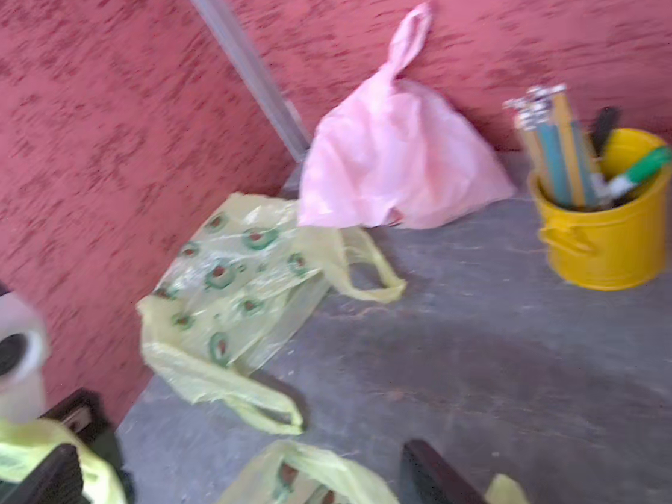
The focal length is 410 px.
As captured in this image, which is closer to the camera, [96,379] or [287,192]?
[96,379]

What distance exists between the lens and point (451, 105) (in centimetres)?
64.0

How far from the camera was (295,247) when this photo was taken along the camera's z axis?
64.8cm

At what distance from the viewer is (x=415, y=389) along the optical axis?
498mm

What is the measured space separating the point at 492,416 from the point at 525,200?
0.861ft

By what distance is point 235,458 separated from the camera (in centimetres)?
53.0

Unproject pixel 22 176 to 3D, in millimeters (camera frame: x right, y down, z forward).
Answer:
(-455, -103, 498)

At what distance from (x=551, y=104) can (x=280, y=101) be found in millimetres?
537

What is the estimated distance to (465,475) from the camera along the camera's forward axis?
0.435 m

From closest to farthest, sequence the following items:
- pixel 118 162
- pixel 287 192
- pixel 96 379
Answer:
pixel 118 162
pixel 96 379
pixel 287 192

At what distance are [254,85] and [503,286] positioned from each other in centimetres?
54.1

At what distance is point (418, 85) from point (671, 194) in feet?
0.981

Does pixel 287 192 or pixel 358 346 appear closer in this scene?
pixel 358 346

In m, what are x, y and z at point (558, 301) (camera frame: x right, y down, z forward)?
(0.220, 0.046, 0.498)

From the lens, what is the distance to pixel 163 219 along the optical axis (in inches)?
27.13

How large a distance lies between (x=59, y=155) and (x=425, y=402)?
0.586 metres

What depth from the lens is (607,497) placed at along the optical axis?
15.53 inches

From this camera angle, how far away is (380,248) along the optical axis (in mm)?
635

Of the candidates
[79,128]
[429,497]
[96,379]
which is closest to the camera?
[429,497]

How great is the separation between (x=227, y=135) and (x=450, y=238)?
0.438 metres

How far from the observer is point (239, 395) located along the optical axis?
0.548 m

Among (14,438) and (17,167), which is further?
(17,167)

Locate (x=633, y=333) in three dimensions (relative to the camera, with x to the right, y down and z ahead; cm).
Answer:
(26.1, 6.8, 45.7)
